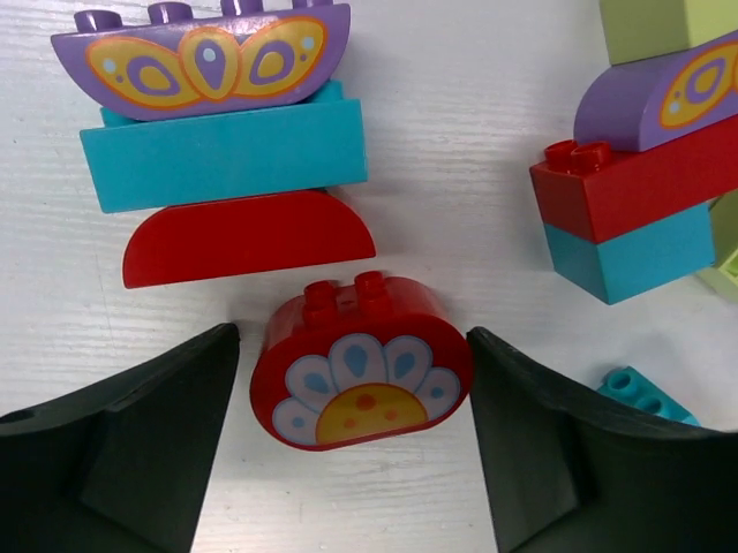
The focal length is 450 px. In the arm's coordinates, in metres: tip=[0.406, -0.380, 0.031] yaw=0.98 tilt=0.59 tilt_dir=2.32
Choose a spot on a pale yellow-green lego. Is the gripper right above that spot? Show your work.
Pale yellow-green lego: pixel (644, 29)
Where the gripper would land: (347, 334)
Offset right in the image ≈ 0.075 m
Offset up in the image ≈ 0.089 m
Image right, in the arm's axes = (cos(yaw), sin(yaw)) = (cos(0.98), sin(0.98)) = (0.557, 0.830)
Image up, in the arm's axes = (-sin(yaw), cos(yaw)) = (-0.830, 0.557)
Move = offset right × image right + offset up × image up = 0.075 × (0.557, 0.830) + 0.089 × (-0.830, 0.557) = (-0.032, 0.112) m
Target = tip + move = (0.406, -0.380) + (-0.032, 0.112) = (0.374, -0.268) m
Length of the move = √((-0.032)² + 0.112²) = 0.116 m
Lined up (within 0.02 m)? 0.116 ≥ 0.02, so no
